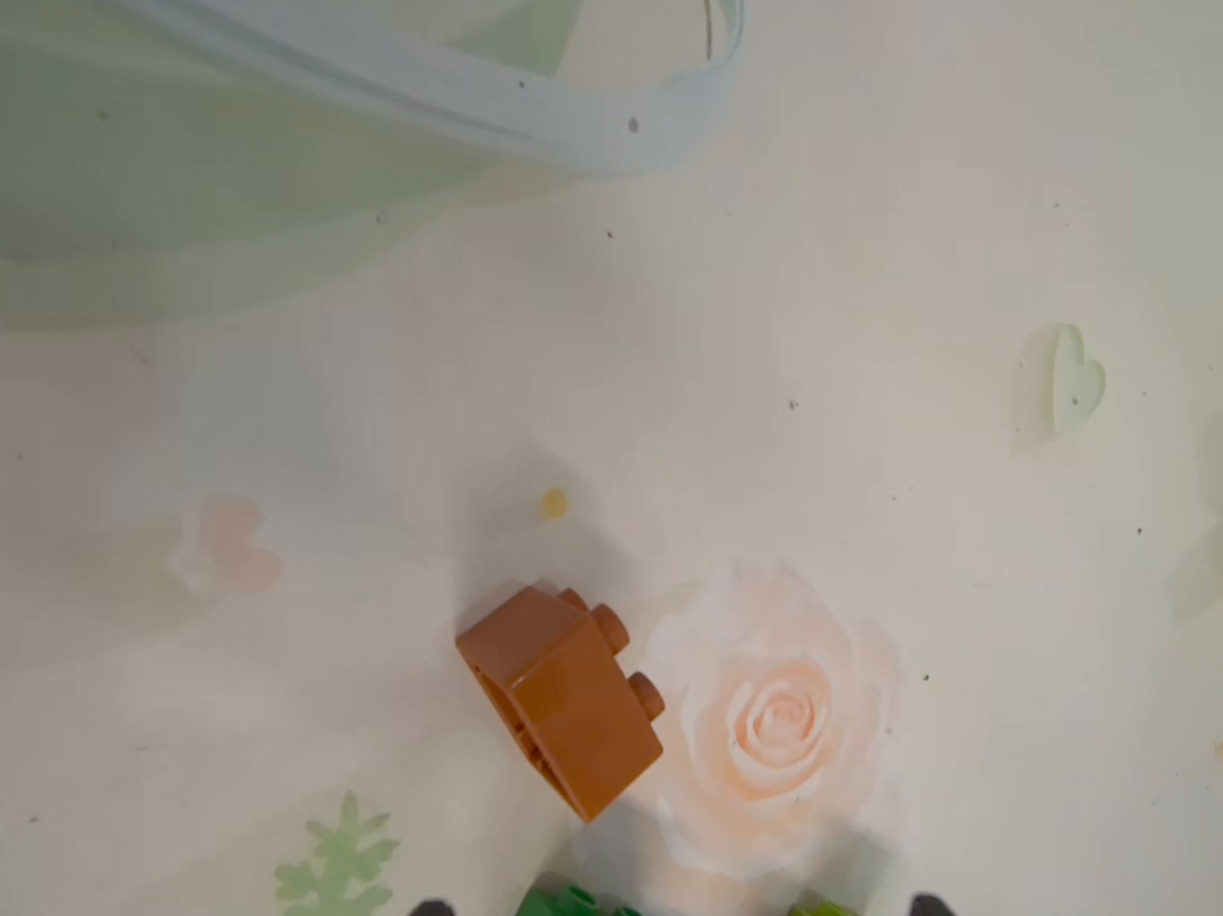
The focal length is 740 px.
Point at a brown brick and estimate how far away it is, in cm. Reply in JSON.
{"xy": [563, 705], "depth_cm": 14.1}
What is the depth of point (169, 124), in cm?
12.4
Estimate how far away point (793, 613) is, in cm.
20.6
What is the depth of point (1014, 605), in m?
0.259
